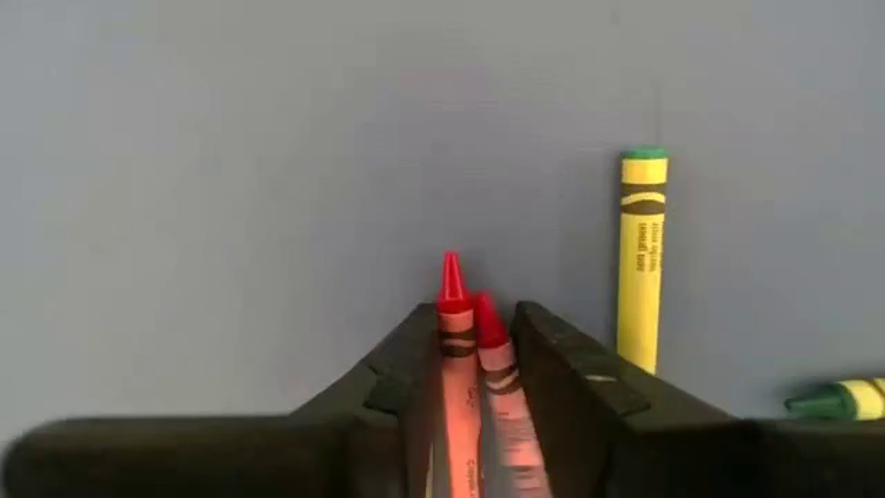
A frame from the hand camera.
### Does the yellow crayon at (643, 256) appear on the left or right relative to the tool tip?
right

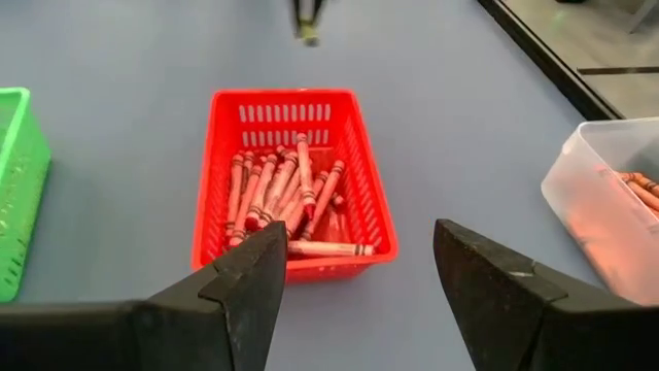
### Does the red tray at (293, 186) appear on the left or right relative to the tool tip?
left

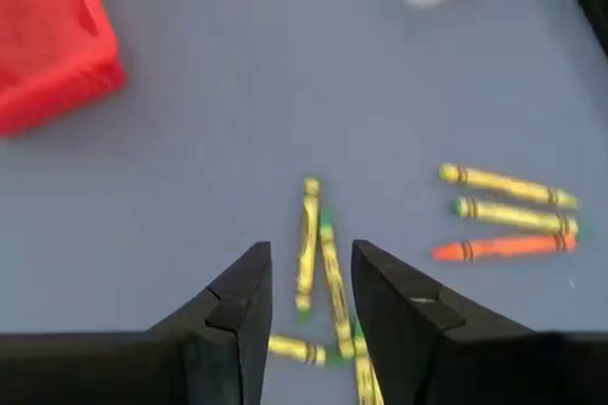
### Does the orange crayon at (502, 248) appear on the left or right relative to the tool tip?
right

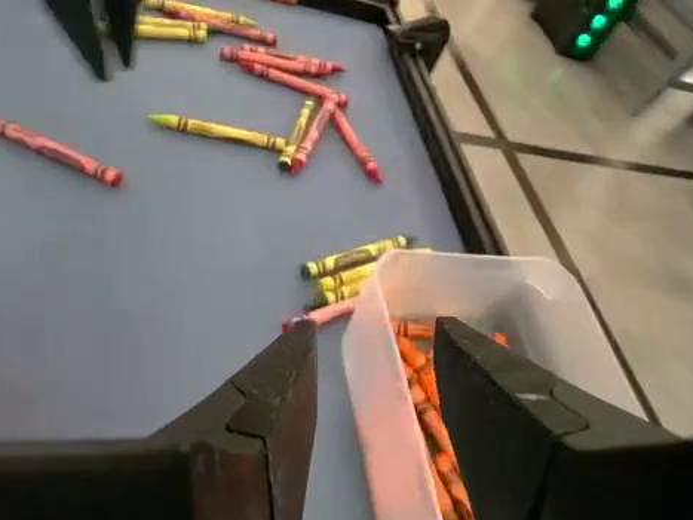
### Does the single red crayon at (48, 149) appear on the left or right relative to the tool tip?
left

